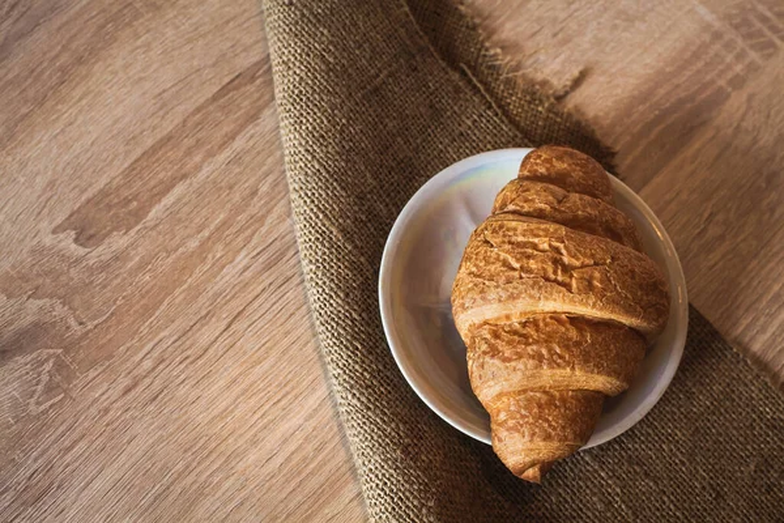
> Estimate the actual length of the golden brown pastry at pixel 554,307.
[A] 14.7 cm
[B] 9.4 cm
A
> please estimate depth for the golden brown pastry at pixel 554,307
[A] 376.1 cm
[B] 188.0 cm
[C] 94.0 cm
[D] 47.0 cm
D
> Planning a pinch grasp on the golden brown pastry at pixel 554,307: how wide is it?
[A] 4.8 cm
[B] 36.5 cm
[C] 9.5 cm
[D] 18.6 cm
C
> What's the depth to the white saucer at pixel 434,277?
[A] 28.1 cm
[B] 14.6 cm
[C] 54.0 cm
C
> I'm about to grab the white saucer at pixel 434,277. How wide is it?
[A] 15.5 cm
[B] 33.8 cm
A
